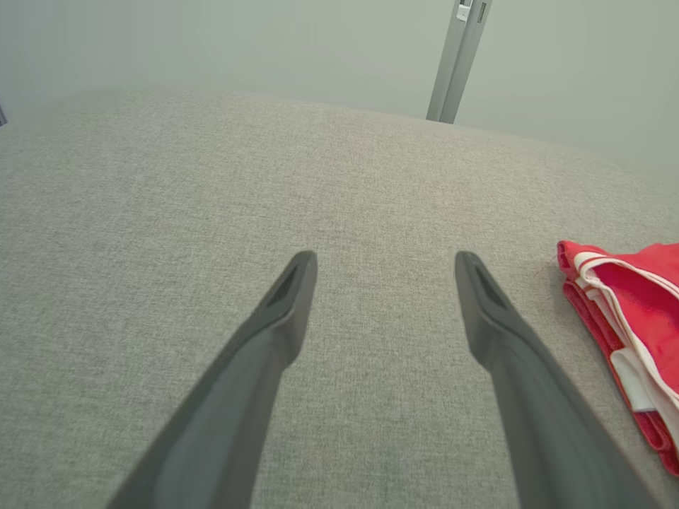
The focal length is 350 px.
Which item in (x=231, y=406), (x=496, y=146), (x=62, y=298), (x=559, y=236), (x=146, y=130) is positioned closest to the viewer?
(x=231, y=406)

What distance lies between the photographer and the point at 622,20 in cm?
59.4

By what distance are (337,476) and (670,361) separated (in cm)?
19.2

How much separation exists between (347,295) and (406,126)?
28.6cm

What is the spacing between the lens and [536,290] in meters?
0.22

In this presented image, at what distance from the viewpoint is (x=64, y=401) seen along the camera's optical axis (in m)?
0.16

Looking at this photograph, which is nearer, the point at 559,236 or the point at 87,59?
the point at 559,236

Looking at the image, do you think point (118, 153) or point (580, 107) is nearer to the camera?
point (118, 153)

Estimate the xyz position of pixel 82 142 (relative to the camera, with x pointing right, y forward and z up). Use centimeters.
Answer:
(-22.3, 31.1, 9.8)

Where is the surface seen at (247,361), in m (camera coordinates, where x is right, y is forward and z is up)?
(-0.018, 0.073, -0.022)

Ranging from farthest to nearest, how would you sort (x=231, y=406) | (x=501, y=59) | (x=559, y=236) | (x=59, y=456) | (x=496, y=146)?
1. (x=501, y=59)
2. (x=496, y=146)
3. (x=559, y=236)
4. (x=59, y=456)
5. (x=231, y=406)

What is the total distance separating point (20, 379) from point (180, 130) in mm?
246

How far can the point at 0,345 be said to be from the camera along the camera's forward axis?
0.17m

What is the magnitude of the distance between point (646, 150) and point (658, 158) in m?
0.05

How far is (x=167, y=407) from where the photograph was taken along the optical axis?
0.538 feet

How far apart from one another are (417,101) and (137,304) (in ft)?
2.38

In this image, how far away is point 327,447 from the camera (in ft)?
0.52

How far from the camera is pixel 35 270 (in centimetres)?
20.6

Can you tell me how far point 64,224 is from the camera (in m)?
0.23

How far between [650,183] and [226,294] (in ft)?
1.60

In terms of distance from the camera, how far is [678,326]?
18.3 cm

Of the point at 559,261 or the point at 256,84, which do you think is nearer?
the point at 559,261

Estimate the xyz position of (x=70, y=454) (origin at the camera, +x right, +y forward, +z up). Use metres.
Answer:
(-0.112, 0.151, -0.084)
